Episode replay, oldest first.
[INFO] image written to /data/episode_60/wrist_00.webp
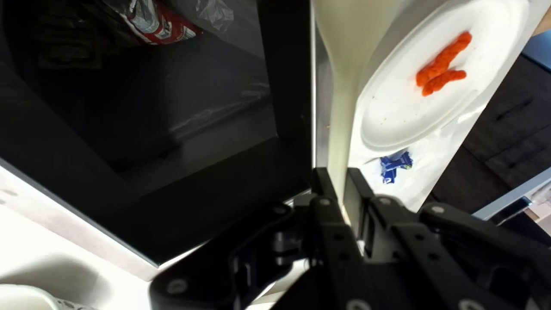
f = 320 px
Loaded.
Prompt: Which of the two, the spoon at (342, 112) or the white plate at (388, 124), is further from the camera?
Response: The farther one is the white plate.

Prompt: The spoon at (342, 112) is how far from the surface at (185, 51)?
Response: Close to 35.6 centimetres.

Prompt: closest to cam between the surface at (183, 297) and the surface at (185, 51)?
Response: the surface at (183, 297)

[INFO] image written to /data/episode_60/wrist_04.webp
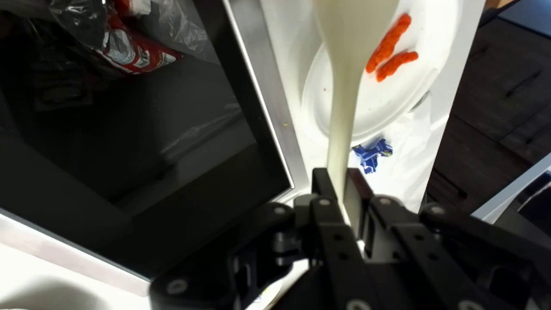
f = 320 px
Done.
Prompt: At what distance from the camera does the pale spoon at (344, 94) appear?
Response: Close to 14.8 centimetres.

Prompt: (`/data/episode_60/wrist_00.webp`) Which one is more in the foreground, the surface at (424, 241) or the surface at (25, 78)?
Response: The nearer one is the surface at (424, 241).

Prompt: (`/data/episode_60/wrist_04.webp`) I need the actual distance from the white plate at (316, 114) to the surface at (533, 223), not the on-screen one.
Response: It's about 151.6 centimetres.

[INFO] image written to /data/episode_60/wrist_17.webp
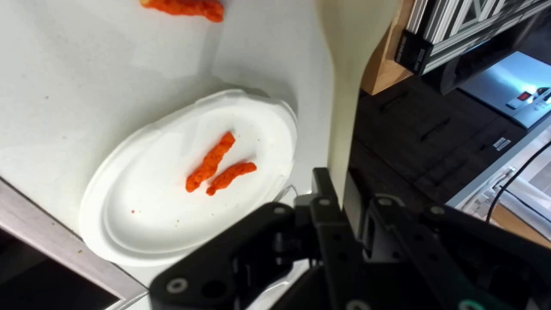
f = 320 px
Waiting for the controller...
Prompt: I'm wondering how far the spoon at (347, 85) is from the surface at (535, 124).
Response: It comes to 197.5 centimetres.

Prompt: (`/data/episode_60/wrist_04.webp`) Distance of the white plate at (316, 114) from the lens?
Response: Depth: 23.2 centimetres.

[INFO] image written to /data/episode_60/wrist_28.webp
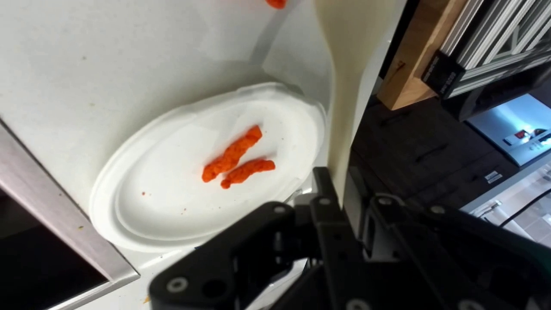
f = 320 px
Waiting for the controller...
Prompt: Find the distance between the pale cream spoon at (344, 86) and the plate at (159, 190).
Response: I get 12.2 centimetres.

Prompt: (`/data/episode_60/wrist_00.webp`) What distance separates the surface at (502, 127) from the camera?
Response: The surface at (502, 127) sits about 149.5 centimetres away.

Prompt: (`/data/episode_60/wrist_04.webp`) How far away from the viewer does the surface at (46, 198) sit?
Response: The surface at (46, 198) sits about 20.4 centimetres away.

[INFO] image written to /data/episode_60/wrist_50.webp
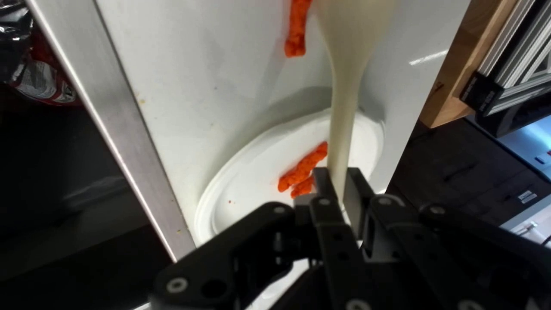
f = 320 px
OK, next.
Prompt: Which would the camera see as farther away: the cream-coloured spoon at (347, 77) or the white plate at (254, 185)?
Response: The white plate sits farther back.

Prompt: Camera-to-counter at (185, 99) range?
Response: It's 14.3 centimetres away.

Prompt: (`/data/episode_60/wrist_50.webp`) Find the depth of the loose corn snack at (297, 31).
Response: It's roughly 14.4 centimetres from the lens.

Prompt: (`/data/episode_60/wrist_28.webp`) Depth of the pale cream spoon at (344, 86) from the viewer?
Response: 14.9 centimetres or so.

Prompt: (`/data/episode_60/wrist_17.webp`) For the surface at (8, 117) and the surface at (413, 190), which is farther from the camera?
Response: The surface at (413, 190), by depth.

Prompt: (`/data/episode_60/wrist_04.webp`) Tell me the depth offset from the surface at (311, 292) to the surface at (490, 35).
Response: It's 161.3 centimetres deeper.

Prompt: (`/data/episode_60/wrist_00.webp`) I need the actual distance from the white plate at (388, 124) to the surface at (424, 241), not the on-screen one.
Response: Straight line: 18.4 centimetres.

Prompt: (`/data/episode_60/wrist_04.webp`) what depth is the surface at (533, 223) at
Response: Roughly 130.4 centimetres.

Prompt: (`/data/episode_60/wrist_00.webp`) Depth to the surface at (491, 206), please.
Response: Estimated at 129.9 centimetres.

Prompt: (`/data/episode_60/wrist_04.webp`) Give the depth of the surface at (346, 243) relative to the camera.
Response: Roughly 9.4 centimetres from the viewpoint.

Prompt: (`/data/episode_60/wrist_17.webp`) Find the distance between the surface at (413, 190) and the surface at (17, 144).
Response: They're about 150.5 centimetres apart.

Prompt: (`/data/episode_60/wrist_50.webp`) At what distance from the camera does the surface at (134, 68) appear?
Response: About 12.2 centimetres.

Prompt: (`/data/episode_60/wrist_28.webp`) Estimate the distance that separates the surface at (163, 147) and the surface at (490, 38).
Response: roughly 29.6 centimetres

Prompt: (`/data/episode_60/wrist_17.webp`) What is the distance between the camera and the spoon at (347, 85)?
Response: Approximately 14.8 centimetres.

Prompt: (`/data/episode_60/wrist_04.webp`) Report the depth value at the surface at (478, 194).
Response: Approximately 125.9 centimetres.

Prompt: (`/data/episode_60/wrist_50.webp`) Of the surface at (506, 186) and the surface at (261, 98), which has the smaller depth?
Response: The surface at (261, 98) is in front.

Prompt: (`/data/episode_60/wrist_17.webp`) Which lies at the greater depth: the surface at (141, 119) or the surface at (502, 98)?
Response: Probably the surface at (502, 98).

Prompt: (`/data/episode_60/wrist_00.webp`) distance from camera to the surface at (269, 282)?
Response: Close to 11.5 centimetres.

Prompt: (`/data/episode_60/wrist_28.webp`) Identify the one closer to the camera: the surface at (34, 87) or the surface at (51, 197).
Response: The surface at (34, 87) is the nearer one.

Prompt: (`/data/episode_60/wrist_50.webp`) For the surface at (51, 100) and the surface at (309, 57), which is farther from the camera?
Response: the surface at (51, 100)

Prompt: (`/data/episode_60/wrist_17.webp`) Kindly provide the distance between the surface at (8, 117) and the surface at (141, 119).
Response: It's about 5.1 centimetres.

